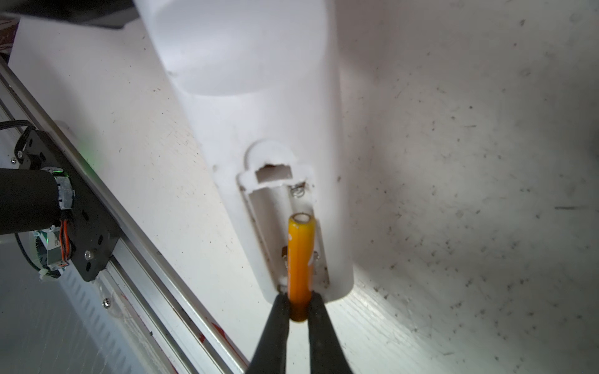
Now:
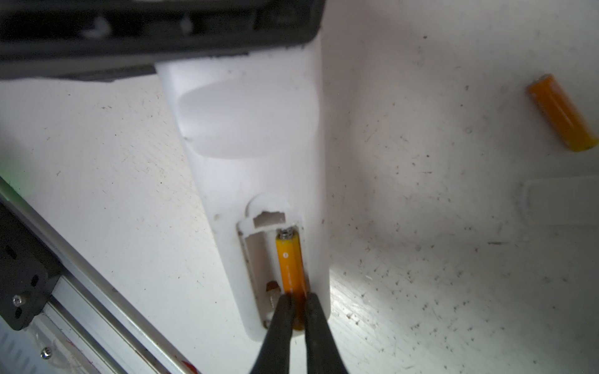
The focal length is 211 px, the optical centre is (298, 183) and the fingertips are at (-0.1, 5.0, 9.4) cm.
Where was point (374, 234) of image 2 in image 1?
[405, 199]
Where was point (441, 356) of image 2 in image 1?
[491, 344]
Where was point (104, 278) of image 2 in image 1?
[150, 241]
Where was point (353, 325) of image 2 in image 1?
[381, 300]
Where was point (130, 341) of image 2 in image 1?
[170, 299]
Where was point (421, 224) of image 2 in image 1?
[463, 186]
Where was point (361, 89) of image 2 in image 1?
[391, 42]
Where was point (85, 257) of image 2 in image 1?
[138, 223]
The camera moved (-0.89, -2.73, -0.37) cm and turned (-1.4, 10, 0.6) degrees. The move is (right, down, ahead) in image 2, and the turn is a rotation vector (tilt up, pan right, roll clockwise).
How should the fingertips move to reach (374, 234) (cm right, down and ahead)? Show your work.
Match in image 1: (405, 199)
Lens distortion: small
Corrected for the turn = (405, 199) rotated by (1.4, -10, -0.6) degrees = (362, 192)
Shift in y = 192 − 234 = -42 px
Pixels from centre = 192 − 183 = 9 px
Depth = (focal length × move down − pixels from centre × move ahead) ÷ shift = (211 × (-2.73) − 9 × (-0.37)) ÷ (-42) = (-576.03 − (-3.33)) ÷ (-42) = -572.7 ÷ (-42) = 13.6 cm
Right of the camera ≈ 4.9 cm
Down from the camera ≈ 3.1 cm
From the fingertips = (right, down, depth) − fingertips = (4.9, 3.1, 13.6) − (-0.1, 5.0, 9.4) = (5.0, -1.9, 4.2) cm
Is that point where the fingertips would close? no
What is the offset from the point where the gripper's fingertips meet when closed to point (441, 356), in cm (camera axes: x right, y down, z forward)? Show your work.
Match in image 1: (491, 344)
Lens distortion: small
Corrected for the turn = (491, 344) rotated by (1.4, -10, -0.6) degrees = (431, 315)
Shift in y = 315 − 356 = -41 px
Pixels from centre = 315 − 183 = 132 px
Depth = (focal length × move down − pixels from centre × move ahead) ÷ shift = (211 × (-2.73) − 132 × (-0.37)) ÷ (-41) = (-576.03 − (-48.84)) ÷ (-41) = -527.19 ÷ (-41) = 12.9 cm
Right of the camera ≈ 8.8 cm
Down from the camera ≈ 10.0 cm
From the fingertips = (right, down, depth) − fingertips = (8.8, 10.0, 12.9) − (-0.1, 5.0, 9.4) = (8.9, 5.0, 3.5) cm
Is that point where the fingertips would close? no
